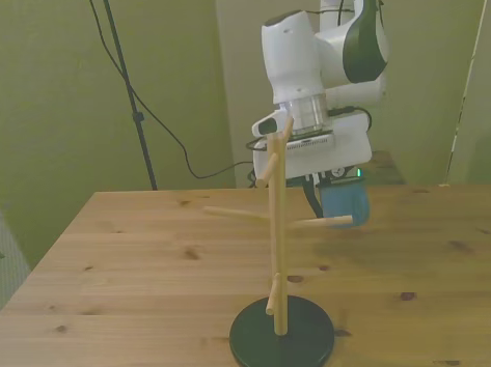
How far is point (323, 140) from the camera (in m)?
0.672
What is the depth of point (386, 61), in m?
0.658
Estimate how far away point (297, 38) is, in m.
0.605
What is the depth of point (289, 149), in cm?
68.2
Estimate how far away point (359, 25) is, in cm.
64.1
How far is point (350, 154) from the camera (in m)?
0.673
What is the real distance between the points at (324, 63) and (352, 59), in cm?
4.8
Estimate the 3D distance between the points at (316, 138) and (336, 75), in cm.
11.1
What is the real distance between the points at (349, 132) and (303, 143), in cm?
7.6
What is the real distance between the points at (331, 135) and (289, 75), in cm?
11.8
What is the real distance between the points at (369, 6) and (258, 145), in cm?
28.8
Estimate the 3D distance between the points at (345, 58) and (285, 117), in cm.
13.5
